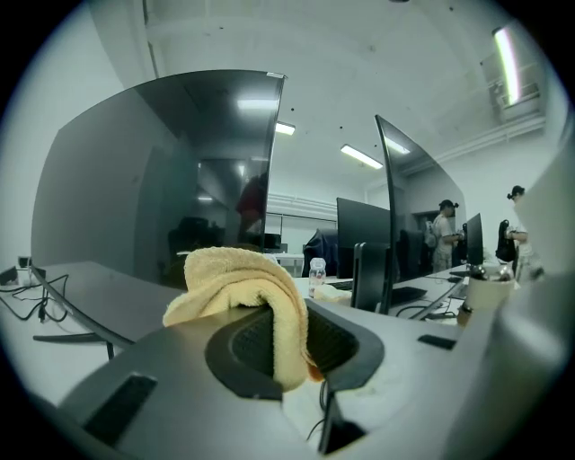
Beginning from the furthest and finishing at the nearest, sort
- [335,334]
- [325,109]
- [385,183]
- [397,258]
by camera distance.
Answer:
[385,183] > [325,109] > [397,258] > [335,334]

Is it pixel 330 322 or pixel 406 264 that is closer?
pixel 330 322

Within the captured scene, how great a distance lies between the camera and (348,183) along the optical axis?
12.614 ft

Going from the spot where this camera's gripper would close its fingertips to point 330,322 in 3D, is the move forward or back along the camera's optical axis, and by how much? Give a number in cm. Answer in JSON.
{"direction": "back", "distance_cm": 4.4}

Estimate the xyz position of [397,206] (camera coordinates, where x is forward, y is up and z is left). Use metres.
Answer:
(0.162, 0.035, -0.154)

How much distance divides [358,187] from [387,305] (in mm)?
4589

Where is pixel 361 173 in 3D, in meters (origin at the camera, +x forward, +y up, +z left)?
(3.656, 1.719, -2.196)

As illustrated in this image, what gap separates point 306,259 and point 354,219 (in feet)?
1.921

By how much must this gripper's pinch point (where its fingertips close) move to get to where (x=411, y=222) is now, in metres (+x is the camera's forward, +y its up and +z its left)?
(0.061, 0.066, -0.183)

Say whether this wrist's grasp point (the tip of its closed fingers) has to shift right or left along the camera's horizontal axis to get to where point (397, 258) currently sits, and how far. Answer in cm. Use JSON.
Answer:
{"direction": "right", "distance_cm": 14.5}

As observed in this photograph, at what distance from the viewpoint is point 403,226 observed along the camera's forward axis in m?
0.165

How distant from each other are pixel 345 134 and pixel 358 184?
1.896 metres

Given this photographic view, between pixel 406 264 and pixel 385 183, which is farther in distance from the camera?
pixel 385 183

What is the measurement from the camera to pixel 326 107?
6.396ft

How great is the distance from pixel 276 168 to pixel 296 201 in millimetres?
1027

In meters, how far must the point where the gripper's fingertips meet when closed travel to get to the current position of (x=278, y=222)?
3.568

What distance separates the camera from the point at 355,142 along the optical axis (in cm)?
265.4

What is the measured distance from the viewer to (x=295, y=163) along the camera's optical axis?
3.420 meters

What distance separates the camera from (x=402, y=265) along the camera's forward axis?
162mm

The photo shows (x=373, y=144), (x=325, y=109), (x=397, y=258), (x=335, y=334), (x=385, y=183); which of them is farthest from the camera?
(x=385, y=183)

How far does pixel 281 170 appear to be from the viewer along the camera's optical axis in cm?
331.0

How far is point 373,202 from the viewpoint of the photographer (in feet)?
12.089

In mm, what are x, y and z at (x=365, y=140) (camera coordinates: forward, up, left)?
(2557, 2082, -1757)

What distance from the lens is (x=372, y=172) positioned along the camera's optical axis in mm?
3510

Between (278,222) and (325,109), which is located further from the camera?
(278,222)

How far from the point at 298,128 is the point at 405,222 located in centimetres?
313.6

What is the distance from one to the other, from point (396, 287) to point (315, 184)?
368.0 cm
